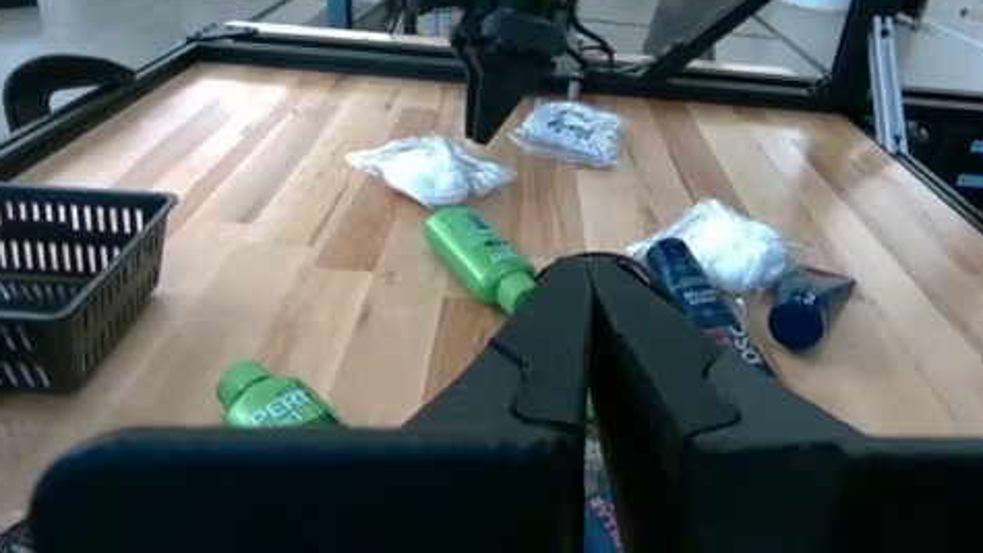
Operator: Treating the image as a 2D array with row 0 at the bottom, is the green bottle near (x=497, y=272) in a lower-numbered row than the white packet near (x=427, y=168)?
Robot: yes
Operator: If the photo is rotated 90 degrees clockwise, which ends up farther right: the green bottle near (x=497, y=272) or the white packet near (x=427, y=168)?
Robot: the white packet
